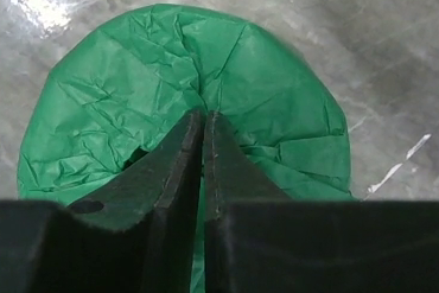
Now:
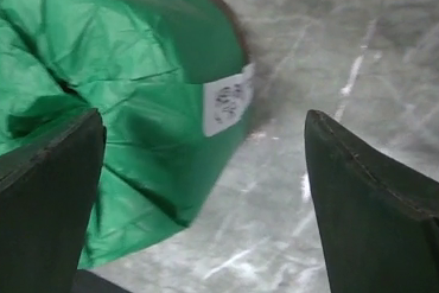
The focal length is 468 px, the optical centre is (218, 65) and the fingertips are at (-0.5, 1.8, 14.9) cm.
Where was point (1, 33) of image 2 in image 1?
[177, 63]
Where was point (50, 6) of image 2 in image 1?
[240, 54]
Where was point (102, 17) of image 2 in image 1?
[295, 93]
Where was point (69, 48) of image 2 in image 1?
[243, 107]
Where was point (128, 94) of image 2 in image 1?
[295, 182]
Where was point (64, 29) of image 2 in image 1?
[246, 85]
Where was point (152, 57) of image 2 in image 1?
[334, 161]
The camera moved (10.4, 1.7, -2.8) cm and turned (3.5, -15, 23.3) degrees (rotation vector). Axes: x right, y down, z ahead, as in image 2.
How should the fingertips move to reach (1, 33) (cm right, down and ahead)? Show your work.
Match in image 1: (177, 63)
Lens distortion: small
With the camera's turn undone = (177, 63) rotated by (-3.5, 15, -23.3) degrees = (306, 83)
Shift in x = 306 − 1 = 305 px
Pixels from centre = 306 − 218 = 88 px
Depth = (focal length × move right − pixels from centre × move ahead) / shift = (468 × 10.4 − 88 × (-2.8)) / 305 = (4867.2 − (-246.4)) / 305 = 5113.6 / 305 = 16.8 cm
Right of the camera = (x − centre x) × depth / focal length = (1 − 218) × 16.8 / 468 = -7.8 cm
Down from the camera = (y − centre y) × depth / focal length = (33 − 65) × 16.8 / 468 = -1.1 cm
Offset = (right, down, depth) − fingertips = (-7.8, -1.1, 16.8) − (-0.5, 1.8, 14.9) = (-7.3, -2.9, 1.9) cm
Between the fingers? no
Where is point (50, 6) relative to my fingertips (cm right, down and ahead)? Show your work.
Match in image 1: (240, 54)
Lens distortion: small
With the camera's turn undone = (240, 54) rotated by (-3.5, 15, -23.3) degrees = (363, 48)
Shift in x = 363 − 50 = 313 px
Pixels from centre = 363 − 218 = 145 px
Depth = (focal length × move right − pixels from centre × move ahead) / shift = (468 × 10.4 − 145 × (-2.8)) / 313 = (4867.2 − (-406)) / 313 = 5273.2 / 313 = 16.8 cm
Right of the camera = (x − centre x) × depth / focal length = (50 − 218) × 16.8 / 468 = -6.0 cm
Down from the camera = (y − centre y) × depth / focal length = (6 − 65) × 16.8 / 468 = -2.1 cm
Offset = (right, down, depth) − fingertips = (-6.0, -2.1, 16.8) − (-0.5, 1.8, 14.9) = (-5.5, -3.9, 1.9) cm
Between the fingers? no
